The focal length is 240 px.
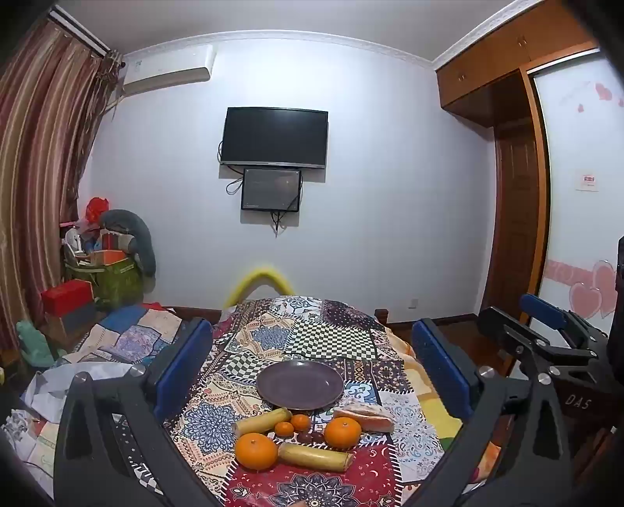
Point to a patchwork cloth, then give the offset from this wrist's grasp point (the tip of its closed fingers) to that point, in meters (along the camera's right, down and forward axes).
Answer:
(332,332), offset (0.064, 0.235, 0.639)

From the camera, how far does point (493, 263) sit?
5.911 ft

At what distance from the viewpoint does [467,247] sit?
6.223 feet

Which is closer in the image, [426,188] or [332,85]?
[332,85]

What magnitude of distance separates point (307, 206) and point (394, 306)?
1.081m

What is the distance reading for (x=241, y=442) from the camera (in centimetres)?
25.9

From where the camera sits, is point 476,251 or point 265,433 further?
point 476,251

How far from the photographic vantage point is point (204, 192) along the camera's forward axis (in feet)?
5.057

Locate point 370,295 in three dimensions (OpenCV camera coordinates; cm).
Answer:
(45.3, 34.8, 183.8)

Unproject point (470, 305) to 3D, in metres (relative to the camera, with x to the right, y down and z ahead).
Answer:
(1.615, 0.554, 2.023)

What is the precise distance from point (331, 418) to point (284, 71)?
2.026 metres

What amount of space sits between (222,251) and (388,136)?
1.517 meters

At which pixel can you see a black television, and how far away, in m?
(274, 137), 1.477 m

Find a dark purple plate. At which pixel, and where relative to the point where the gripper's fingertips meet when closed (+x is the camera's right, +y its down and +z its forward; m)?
[299,385], offset (-0.030, 0.267, 0.351)

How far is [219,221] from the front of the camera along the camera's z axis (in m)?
1.589

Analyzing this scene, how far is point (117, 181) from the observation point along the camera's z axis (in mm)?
1401

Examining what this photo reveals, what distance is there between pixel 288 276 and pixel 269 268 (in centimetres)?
14.9

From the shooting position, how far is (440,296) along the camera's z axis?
195.3cm

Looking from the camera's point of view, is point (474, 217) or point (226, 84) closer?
point (226, 84)

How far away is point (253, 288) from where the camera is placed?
168.1cm
